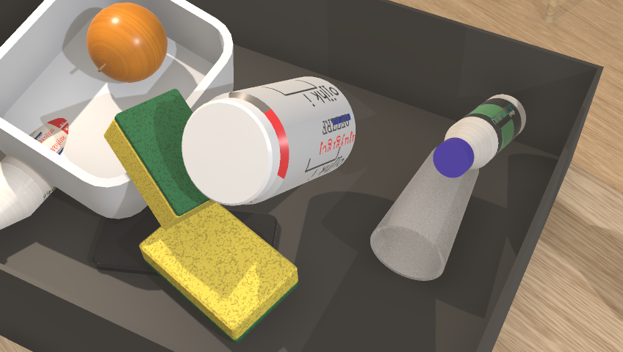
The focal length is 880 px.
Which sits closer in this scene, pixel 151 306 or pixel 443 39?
pixel 151 306

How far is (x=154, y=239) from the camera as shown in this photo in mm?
730

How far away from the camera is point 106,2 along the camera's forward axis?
840 mm

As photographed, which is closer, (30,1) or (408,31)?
(408,31)

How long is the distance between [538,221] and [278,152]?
0.202m

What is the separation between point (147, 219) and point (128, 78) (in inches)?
5.03

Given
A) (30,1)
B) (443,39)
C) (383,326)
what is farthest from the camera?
(30,1)

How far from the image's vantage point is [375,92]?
89.8 cm

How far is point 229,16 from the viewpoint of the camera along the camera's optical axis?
920mm

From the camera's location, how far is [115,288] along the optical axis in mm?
742

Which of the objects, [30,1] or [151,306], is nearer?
[151,306]

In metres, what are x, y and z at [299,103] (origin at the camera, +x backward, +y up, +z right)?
(-0.670, 0.056, -0.009)

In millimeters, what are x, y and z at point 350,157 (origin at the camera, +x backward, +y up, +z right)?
(-841, 18, 37)

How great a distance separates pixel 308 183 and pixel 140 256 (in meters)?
0.169

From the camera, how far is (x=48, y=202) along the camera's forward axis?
0.802m

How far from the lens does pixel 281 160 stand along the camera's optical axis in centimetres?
63.6

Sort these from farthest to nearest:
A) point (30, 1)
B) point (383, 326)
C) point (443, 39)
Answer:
point (30, 1)
point (443, 39)
point (383, 326)

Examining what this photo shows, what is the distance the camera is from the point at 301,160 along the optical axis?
2.153 ft

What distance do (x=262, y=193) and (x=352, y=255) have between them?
0.512 feet

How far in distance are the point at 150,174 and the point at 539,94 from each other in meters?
0.362

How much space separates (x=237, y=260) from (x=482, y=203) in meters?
0.238

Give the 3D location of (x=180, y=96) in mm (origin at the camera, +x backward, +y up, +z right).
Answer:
(-712, 65, -106)

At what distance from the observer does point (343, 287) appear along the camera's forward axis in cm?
74.4
